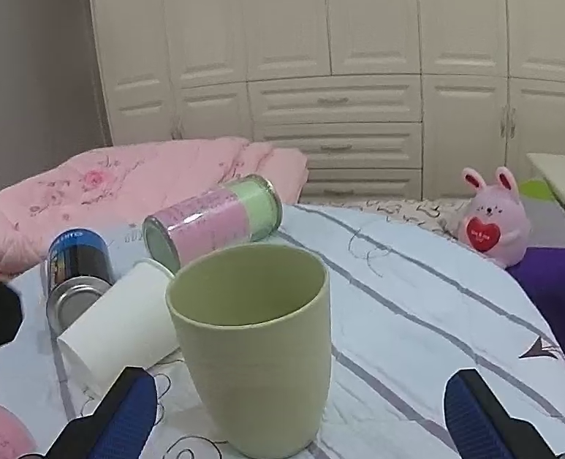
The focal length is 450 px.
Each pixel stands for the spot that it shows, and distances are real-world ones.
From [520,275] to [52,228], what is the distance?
39.10 inches

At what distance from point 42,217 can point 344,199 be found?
4.546ft

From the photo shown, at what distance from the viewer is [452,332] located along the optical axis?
0.306m

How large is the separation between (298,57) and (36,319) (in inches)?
70.48

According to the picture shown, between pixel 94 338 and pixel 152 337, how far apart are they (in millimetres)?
40

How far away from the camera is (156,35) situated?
201.1 centimetres

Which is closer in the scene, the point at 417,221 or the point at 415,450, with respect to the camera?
the point at 415,450

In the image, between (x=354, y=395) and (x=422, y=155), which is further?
(x=422, y=155)

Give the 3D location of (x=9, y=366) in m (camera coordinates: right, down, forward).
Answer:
(-0.228, 0.109, 0.312)

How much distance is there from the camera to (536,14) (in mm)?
1574

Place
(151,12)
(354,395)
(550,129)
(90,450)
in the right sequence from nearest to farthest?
(90,450)
(354,395)
(550,129)
(151,12)

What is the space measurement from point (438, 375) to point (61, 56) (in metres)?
3.696

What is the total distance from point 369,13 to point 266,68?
1.729 ft

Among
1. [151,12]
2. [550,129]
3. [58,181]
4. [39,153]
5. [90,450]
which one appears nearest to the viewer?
[90,450]

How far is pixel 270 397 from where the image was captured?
19.7 cm

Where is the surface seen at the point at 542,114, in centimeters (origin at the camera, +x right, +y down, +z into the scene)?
(116.3, -53.7, 174.7)

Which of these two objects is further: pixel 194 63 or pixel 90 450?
pixel 194 63

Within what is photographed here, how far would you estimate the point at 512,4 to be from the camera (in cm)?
158.6

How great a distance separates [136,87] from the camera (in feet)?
7.044

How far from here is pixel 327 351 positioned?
0.694ft

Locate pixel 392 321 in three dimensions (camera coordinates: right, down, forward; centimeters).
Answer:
(8.3, 6.9, 32.9)

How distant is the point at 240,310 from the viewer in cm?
25.4

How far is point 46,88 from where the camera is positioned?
2.980 metres
